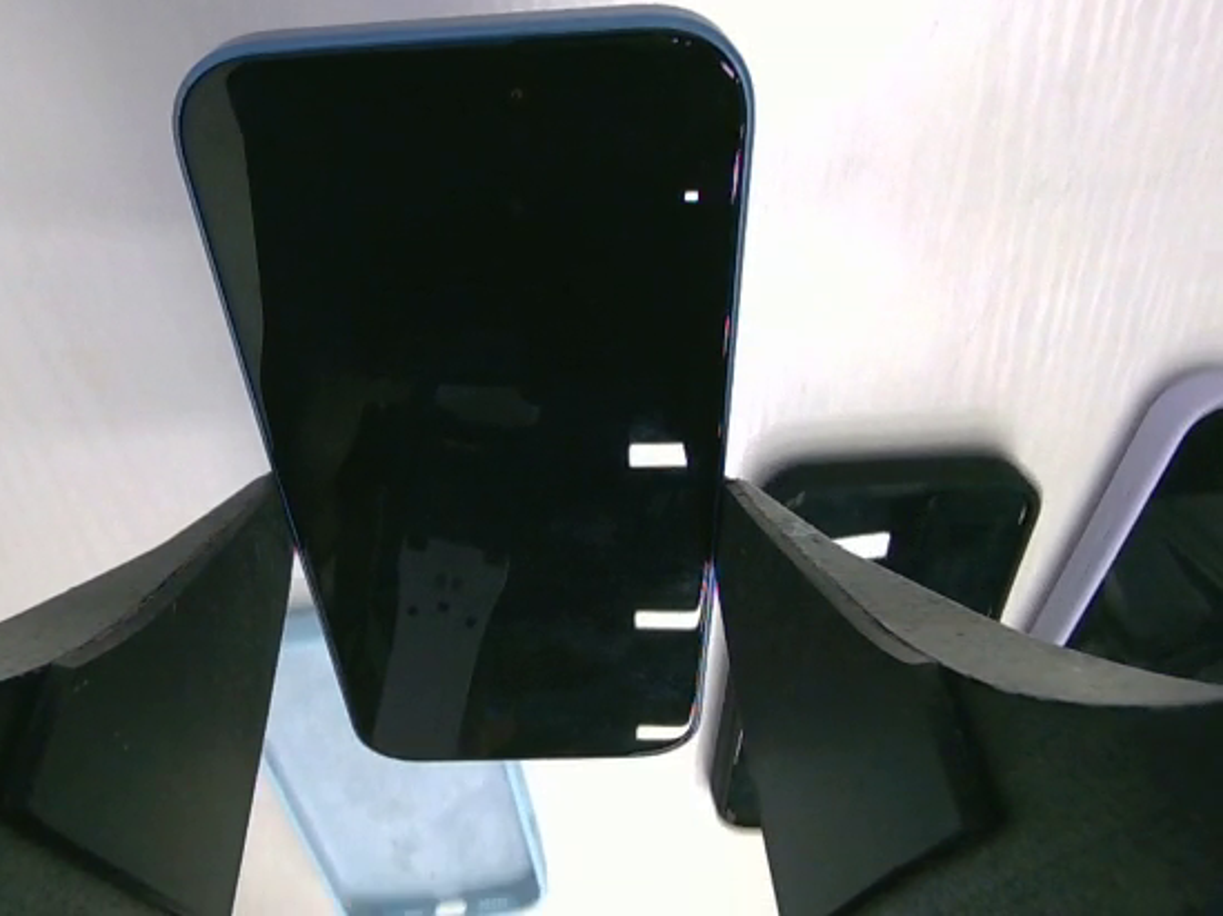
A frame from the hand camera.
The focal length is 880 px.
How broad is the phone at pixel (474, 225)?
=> Just about 6.9 cm.
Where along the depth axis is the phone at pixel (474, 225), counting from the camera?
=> 11.2 cm.
